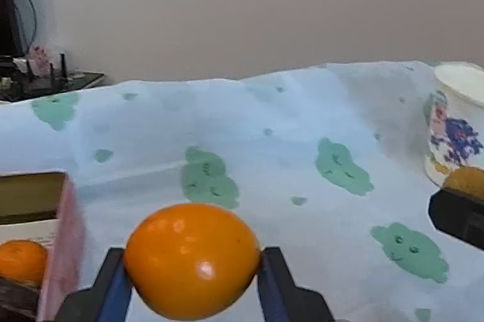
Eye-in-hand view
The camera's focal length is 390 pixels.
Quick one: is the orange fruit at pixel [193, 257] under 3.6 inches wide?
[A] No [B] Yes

[B]

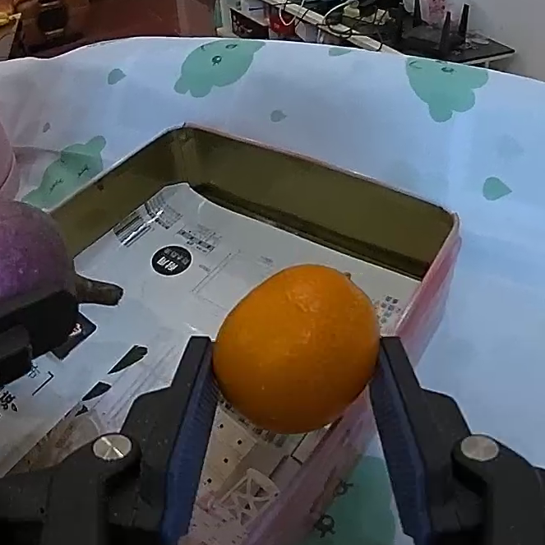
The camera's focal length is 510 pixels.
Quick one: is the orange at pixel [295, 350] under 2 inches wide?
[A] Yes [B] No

[A]

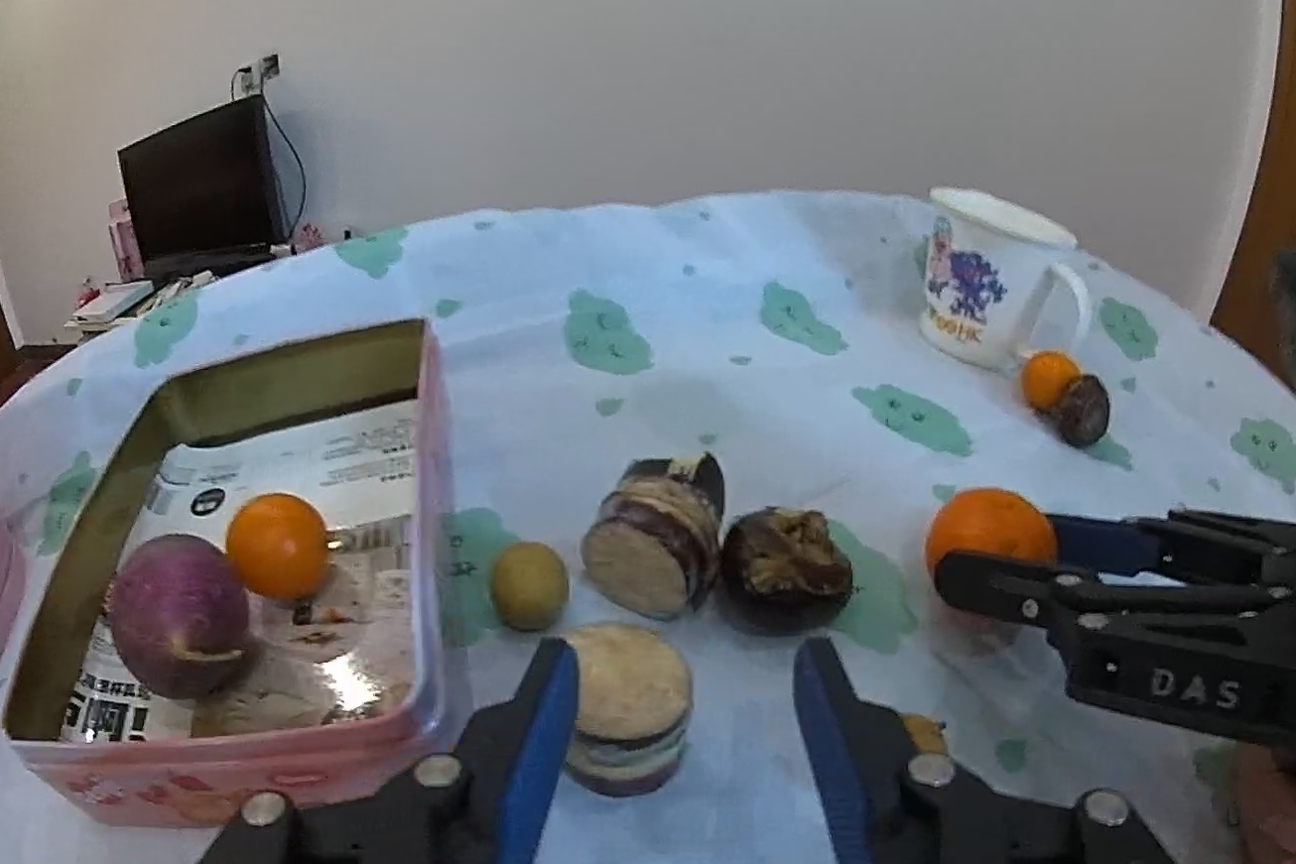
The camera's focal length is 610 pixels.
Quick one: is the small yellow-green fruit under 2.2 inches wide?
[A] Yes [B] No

[A]

